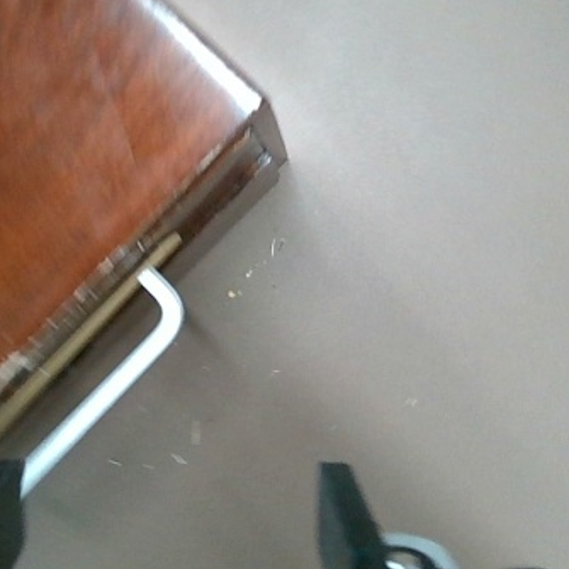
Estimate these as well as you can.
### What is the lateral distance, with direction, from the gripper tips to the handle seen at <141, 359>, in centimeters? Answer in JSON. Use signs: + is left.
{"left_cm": 2.6}

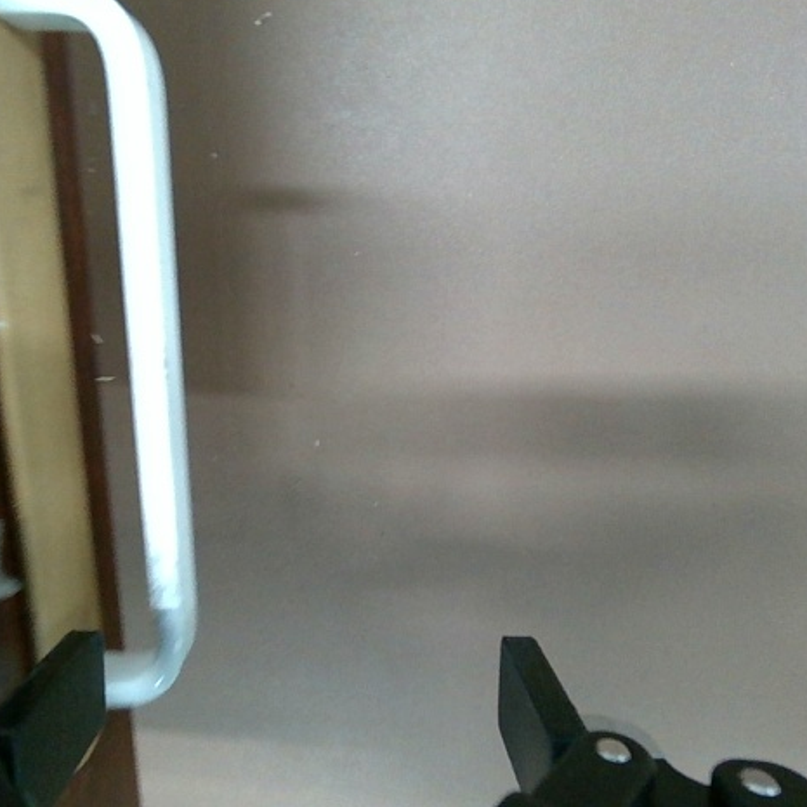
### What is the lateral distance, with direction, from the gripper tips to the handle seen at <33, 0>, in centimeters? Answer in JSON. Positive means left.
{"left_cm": 5.2}

